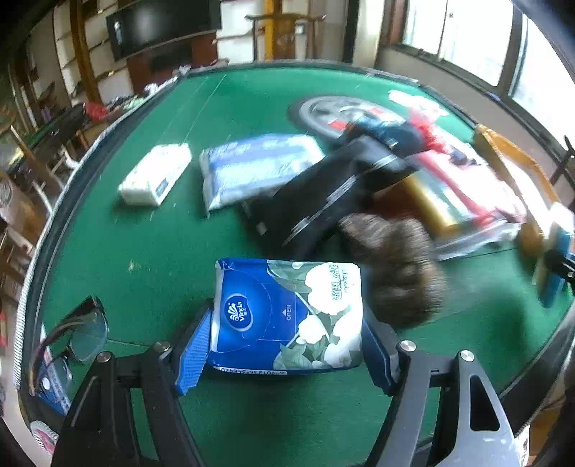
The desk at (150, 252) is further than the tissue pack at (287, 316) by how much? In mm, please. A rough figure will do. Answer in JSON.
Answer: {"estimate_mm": 59}
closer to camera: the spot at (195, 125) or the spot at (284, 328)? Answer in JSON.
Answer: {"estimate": "spot at (284, 328)"}
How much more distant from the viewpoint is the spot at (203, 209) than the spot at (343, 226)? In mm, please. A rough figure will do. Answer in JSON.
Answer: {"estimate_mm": 41}
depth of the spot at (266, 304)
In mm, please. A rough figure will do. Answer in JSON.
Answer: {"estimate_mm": 95}
